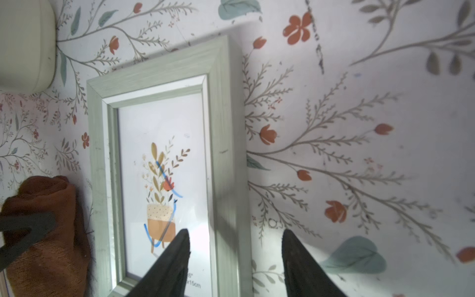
Measured from the fingertips, the small brown soft fabric cloth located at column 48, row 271 is 0.21 m away.
